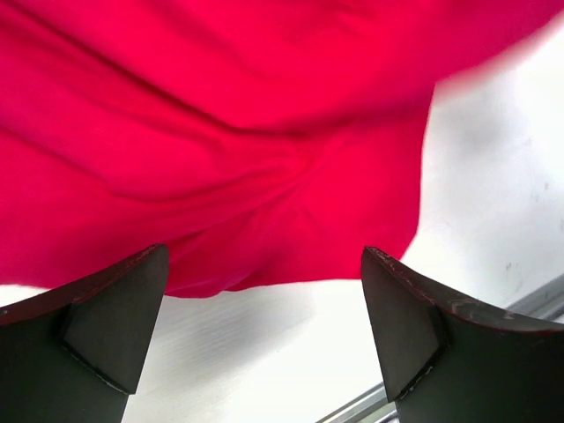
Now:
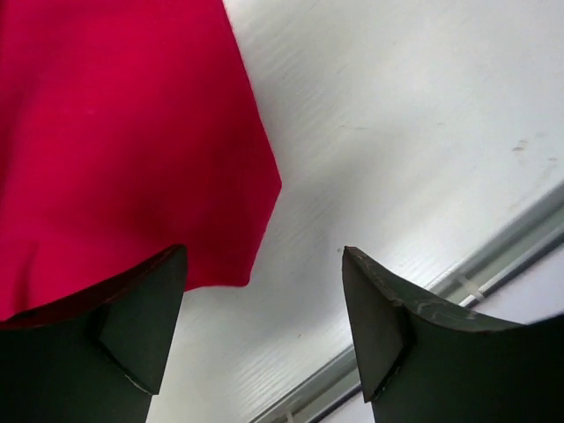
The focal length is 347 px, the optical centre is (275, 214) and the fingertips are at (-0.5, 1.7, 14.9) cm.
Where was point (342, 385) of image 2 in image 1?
[378, 413]
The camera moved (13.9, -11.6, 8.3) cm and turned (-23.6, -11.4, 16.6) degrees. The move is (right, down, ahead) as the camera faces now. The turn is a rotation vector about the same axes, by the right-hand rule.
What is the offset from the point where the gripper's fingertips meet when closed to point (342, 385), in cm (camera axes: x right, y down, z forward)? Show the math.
In image 1: (378, 413)
Lens distortion: small
With the camera's turn undone = (378, 413) rotated by (23.6, 11.4, -16.6) degrees = (474, 218)
Disparity in y = 218 − 385 = -167 px
Pixels from centre = 218 − 214 = 4 px
Depth = (focal length × move down − pixels from centre × move ahead) / disparity = (347 × (-11.6) − 4 × 8.3) / (-167) = (-4025.2 − 33.2) / (-167) = -4058.4 / (-167) = 24.3 cm
Right of the camera = (x − centre x) × depth / focal length = (342 − 275) × 24.3 / 347 = 4.7 cm
Down from the camera = (y − centre y) × depth / focal length = (385 − 214) × 24.3 / 347 = 12.0 cm
From the fingertips = (right, down, depth) − fingertips = (4.7, 12.0, 24.3) − (-0.5, 1.7, 14.9) = (5.2, 10.3, 9.4) cm
If I closed now, would that point be between the fingertips? no
